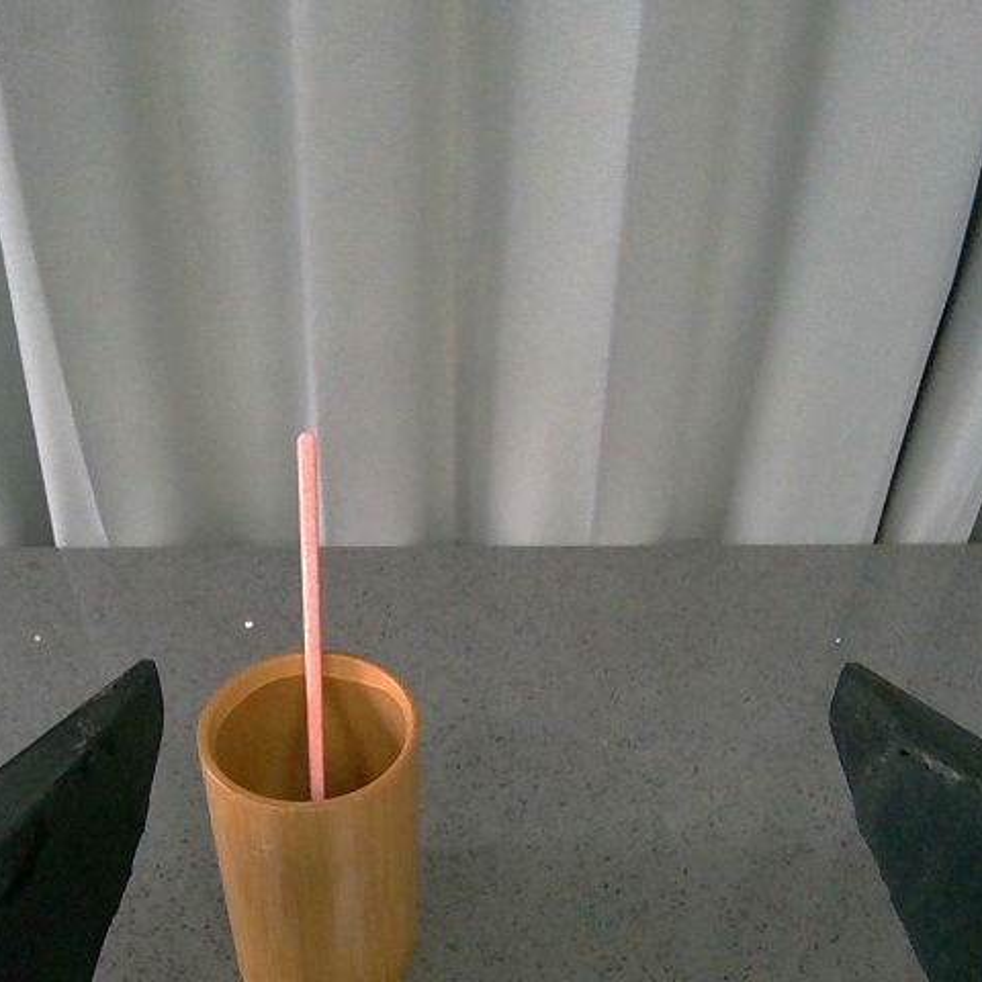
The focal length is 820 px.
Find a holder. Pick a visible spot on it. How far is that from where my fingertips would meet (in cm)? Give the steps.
Where the fingertips would meet: at (478, 684), depth ≈ 10.0 cm
Holder: at (314, 839), depth ≈ 27.2 cm
Forward = object depth - fingertip depth = 27.2 - 10.0 = 17.2 cm
Right of the fingertips ≈ -4.2 cm
Down from the fingertips ≈ 9.1 cm
Distance = √(forward² + right² + down²) = √(17.2² + (-4.2)² + 9.1²) = 19.9 cm
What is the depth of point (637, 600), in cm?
57.8
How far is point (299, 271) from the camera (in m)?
0.531
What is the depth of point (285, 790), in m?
0.349
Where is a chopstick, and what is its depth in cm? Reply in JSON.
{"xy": [307, 616], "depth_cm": 32.4}
